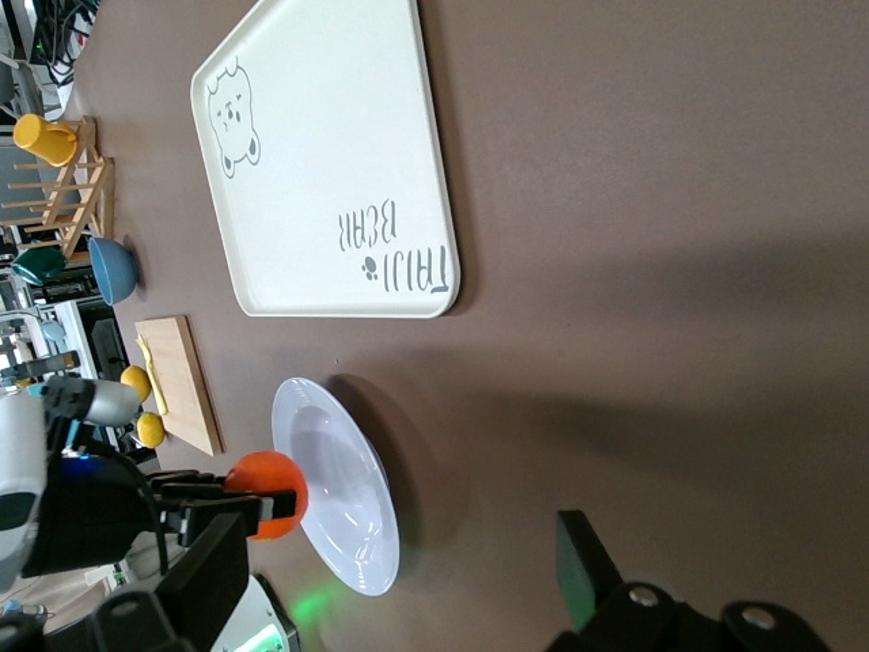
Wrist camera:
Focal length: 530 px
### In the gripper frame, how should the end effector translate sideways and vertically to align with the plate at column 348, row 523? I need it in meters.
left: 0.078 / down: 0.183

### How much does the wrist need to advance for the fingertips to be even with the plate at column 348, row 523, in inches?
14.0

